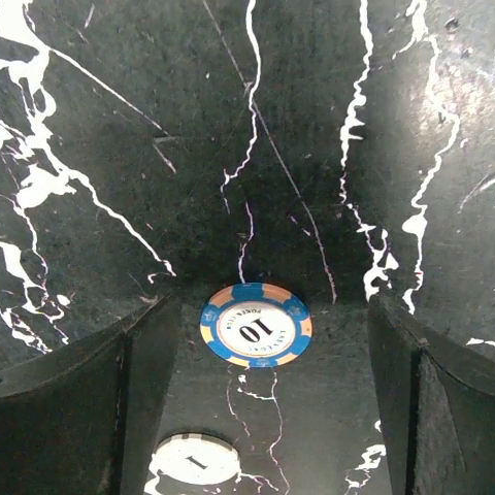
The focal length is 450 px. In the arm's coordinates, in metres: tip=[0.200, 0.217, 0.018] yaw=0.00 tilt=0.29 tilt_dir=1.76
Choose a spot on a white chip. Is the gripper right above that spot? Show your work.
White chip: at (195, 458)
Spot straight below the gripper: (271, 299)
Offset right in the image ~ -0.038 m
Offset up in the image ~ -0.102 m
Image right, in the arm's axes = (cos(yaw), sin(yaw)) = (cos(0.00), sin(0.00)) = (1.000, 0.000)
Image up, in the arm's axes = (-sin(yaw), cos(yaw)) = (0.000, 1.000)
Move = offset right * image right + offset up * image up = -0.038 * (1.000, 0.000) + (-0.102) * (0.000, 1.000) = (-0.038, -0.102) m
New position = tip + move = (0.200, 0.217) + (-0.038, -0.102) = (0.162, 0.115) m
Length of the move = sqrt((-0.038)**2 + (-0.102)**2) = 0.109 m
Lined up (within 0.02 m)? 0.109 >= 0.02, so no
